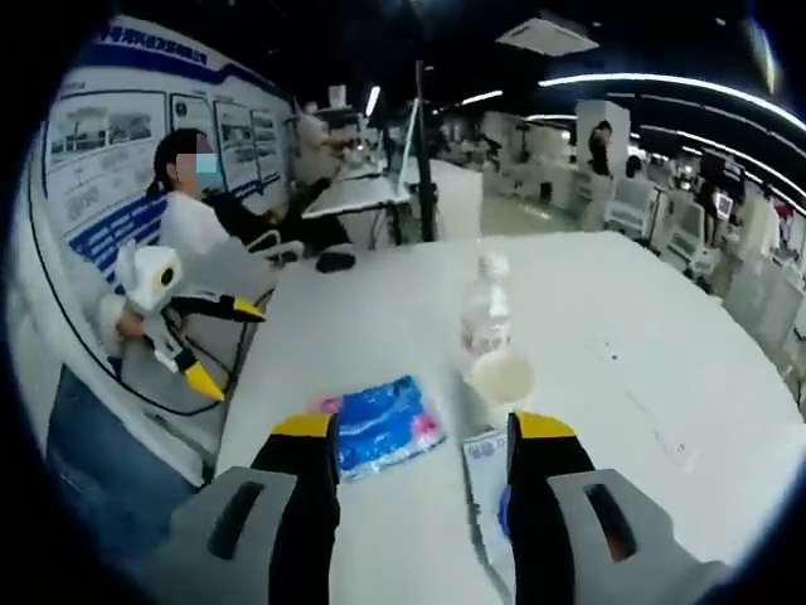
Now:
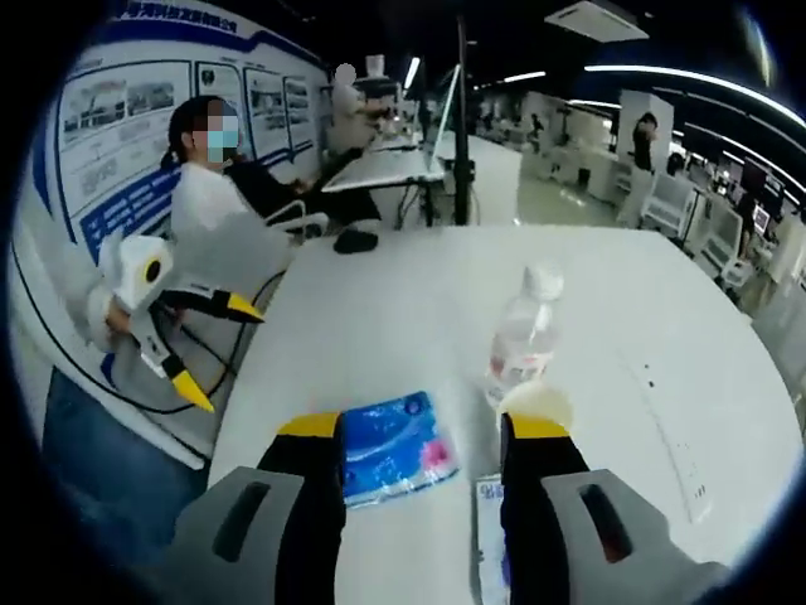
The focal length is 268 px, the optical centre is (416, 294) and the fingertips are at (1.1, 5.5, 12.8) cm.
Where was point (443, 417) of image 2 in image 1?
[428, 393]
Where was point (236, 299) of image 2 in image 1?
[240, 302]
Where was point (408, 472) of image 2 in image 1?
[402, 441]
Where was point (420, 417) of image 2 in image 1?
[408, 393]
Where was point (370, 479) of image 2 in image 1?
[369, 451]
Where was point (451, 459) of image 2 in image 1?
[439, 427]
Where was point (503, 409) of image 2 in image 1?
[477, 382]
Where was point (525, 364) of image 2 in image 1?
[490, 335]
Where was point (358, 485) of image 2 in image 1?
[358, 458]
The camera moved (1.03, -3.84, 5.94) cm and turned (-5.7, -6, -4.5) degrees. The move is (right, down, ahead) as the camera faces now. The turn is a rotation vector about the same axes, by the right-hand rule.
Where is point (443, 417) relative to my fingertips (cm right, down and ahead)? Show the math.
Same point in image 1: (428, 393)
Lens distortion: too large to triangulate
Estimated depth ≈ 27.4 cm
Right of the camera ≈ 2.9 cm
Down from the camera ≈ 13.6 cm
From the fingertips = (right, down, depth) − fingertips = (2.9, 13.6, 27.4) − (1.1, 5.5, 12.8) = (1.8, 8.1, 14.6) cm
Between the fingers? no
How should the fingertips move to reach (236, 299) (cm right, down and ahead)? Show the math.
Same point in image 1: (240, 302)
Lens distortion: large, but it has little effect on this depth
Without the rotation = (240, 302) rotated by (5.7, 6, 4.5) degrees = (278, 264)
Disparity in x = 278 − 236 = 42 px
Pixels from centre = 278 − 416 = -138 px
Depth = (focal length × move right − pixels from centre × move ahead) / disparity = (268 × 1.03 − (-138) × 5.94) / 42 = (276.04 − (-819.72)) / 42 = 1095.76 / 42 = 26.1 cm
Right of the camera ≈ -21.1 cm
Down from the camera ≈ 0.6 cm
From the fingertips = (right, down, depth) − fingertips = (-21.1, 0.6, 26.1) − (1.1, 5.5, 12.8) = (-22.2, -4.9, 13.3) cm
Between the fingers? no
